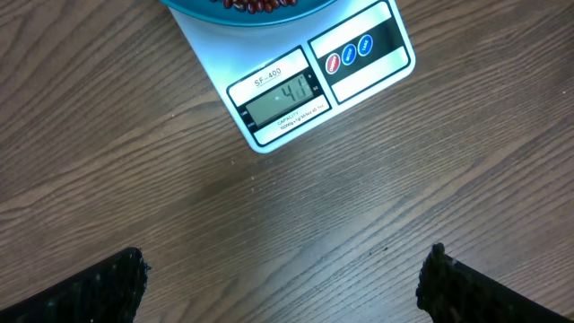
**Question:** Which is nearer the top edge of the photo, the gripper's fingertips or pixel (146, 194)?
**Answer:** Pixel (146, 194) is closer to the top edge than the gripper's fingertips.

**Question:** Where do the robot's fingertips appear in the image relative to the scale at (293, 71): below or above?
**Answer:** In the image, the robot's fingertips are below the scale at (293, 71).

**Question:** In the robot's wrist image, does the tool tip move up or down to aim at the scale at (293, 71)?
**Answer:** Shift up.

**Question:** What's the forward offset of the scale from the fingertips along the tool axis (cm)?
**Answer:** 16.5 centimeters.

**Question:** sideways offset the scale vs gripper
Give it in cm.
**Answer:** Estimate: 0.5 centimeters to the right.

